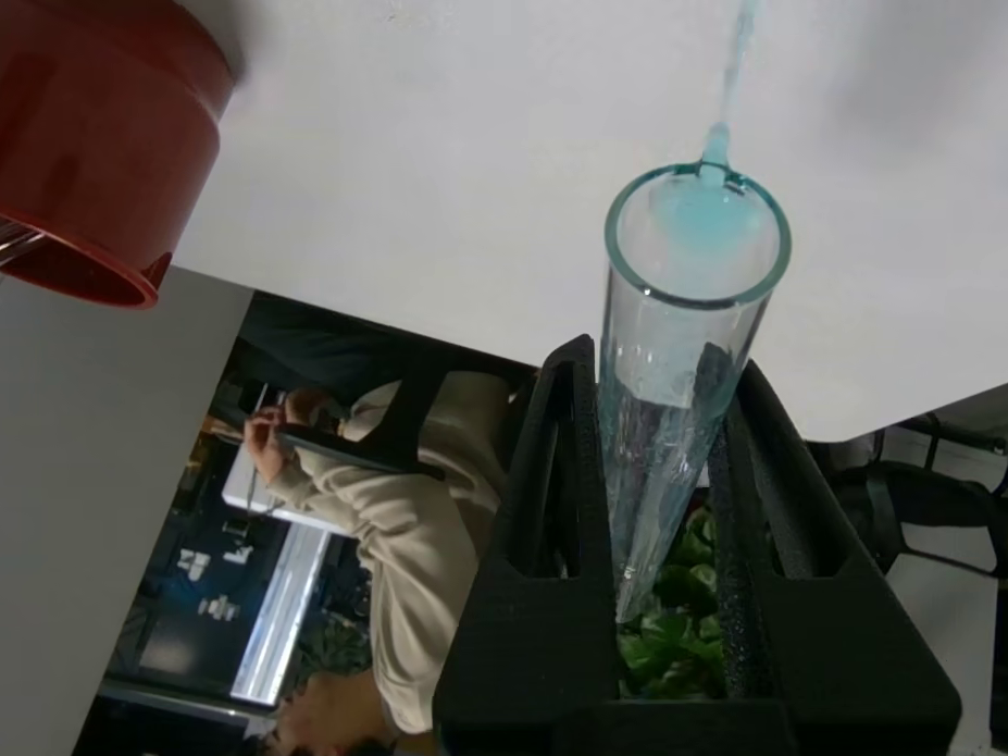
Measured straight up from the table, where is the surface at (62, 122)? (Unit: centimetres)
roughly 6.1 centimeters

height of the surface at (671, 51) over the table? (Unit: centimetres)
roughly 0.0 centimeters

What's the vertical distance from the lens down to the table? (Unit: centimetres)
roughly 15.1 centimeters

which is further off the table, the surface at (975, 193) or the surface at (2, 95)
the surface at (2, 95)

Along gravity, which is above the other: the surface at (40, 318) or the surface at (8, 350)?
the surface at (8, 350)

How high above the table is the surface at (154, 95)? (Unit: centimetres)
roughly 3.8 centimeters

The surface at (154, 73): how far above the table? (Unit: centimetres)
roughly 3.1 centimeters

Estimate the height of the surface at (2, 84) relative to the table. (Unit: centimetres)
roughly 5.8 centimeters

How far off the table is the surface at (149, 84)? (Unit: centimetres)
roughly 3.6 centimeters

